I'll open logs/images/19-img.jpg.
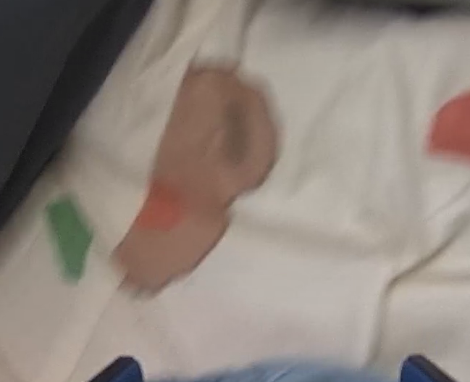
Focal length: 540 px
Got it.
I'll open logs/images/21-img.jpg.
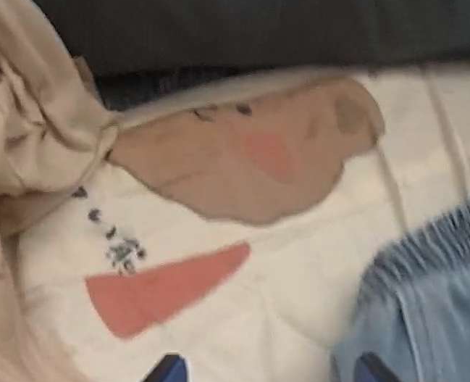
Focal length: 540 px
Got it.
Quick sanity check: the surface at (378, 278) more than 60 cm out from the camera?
No
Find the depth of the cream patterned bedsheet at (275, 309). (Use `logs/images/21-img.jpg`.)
About 30.7 cm
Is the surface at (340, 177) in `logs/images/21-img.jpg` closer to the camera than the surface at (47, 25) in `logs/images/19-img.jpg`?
No
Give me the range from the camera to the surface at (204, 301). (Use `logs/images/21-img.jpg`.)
About 29.9 cm
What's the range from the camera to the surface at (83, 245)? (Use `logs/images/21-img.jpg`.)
About 28.8 cm
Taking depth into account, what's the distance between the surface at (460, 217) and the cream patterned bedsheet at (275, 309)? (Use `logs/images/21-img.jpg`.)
About 13.1 cm
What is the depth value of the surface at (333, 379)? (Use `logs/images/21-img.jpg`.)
About 29.1 cm
